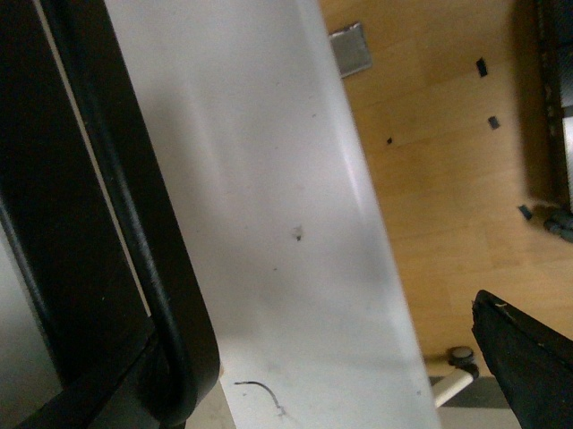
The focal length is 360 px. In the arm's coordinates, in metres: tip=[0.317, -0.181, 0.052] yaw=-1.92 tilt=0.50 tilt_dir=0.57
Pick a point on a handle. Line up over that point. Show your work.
Handle: pixel (171, 358)
Spot straight below the gripper: (429, 157)
Gap right in the picture ≈ -0.025 m
Gap up in the picture ≈ -0.008 m
Picture right, in the arm's axes = (cos(yaw), sin(yaw)) = (cos(-1.92), sin(-1.92)) = (-0.342, -0.940)
Picture up, in the arm's axes = (-sin(yaw), cos(yaw)) = (0.940, -0.342)
Move = gap right × picture right + gap up × picture up = -0.025 × (-0.342, -0.940) + (-0.008) × (0.940, -0.342) = (0.001, 0.026) m
New position = tip + move = (0.317, -0.181) + (0.001, 0.026) = (0.318, -0.155) m
Distance to move = √(0.001² + 0.026²) = 0.026 m
Lined up before the move (within 0.02 m)? 0.026 ≥ 0.02, so no
